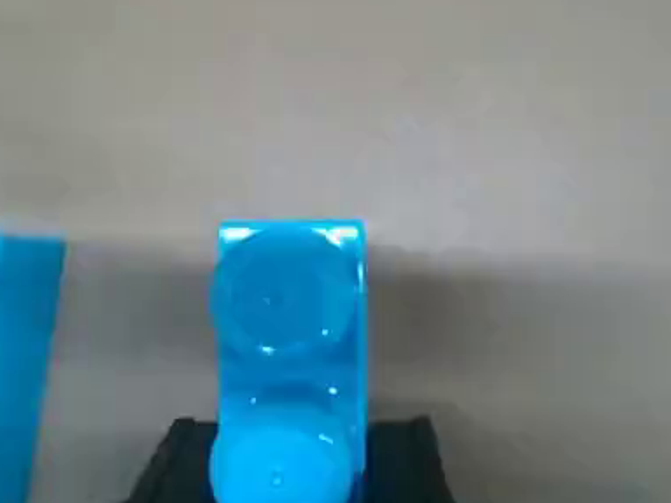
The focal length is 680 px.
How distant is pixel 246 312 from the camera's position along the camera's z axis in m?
0.119

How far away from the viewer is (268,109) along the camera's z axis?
8.51 inches

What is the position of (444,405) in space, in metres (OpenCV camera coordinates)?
(0.034, 0.048, 0.211)

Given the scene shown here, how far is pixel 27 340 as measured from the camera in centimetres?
20.8

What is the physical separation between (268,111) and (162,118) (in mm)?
35

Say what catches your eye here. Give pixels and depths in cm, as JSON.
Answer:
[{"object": "blue block", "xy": [289, 337], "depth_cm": 11.9}]

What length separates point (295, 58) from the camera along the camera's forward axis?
0.708 ft

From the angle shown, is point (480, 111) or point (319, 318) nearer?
point (319, 318)

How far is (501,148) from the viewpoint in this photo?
210mm

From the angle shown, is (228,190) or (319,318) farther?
(228,190)

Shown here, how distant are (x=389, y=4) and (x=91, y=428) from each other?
166 mm

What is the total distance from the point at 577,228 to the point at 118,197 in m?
0.146

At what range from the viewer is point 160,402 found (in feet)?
0.715

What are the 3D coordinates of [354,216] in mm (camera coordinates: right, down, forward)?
(6, -11, 213)

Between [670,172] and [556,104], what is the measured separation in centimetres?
4.1

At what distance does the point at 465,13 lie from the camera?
0.694 feet

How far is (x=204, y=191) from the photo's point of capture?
21.8cm
